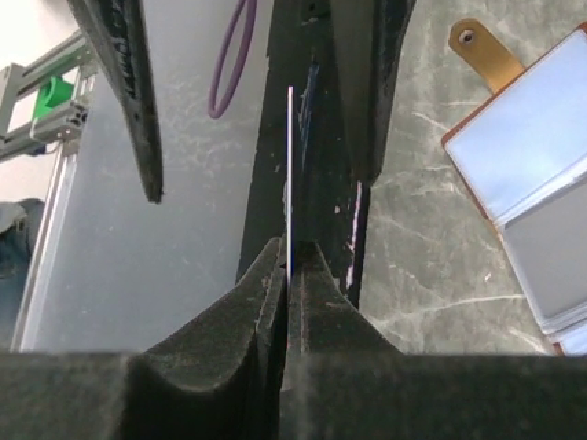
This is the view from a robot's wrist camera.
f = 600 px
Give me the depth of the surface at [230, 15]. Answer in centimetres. about 59.1 centimetres
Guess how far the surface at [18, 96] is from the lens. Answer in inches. about 38.8 inches
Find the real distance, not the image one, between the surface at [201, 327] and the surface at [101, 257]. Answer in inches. about 23.9 inches
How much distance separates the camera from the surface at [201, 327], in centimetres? about 9.1 centimetres
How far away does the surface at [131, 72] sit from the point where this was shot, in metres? about 0.144 metres
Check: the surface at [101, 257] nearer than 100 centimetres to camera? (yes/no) yes
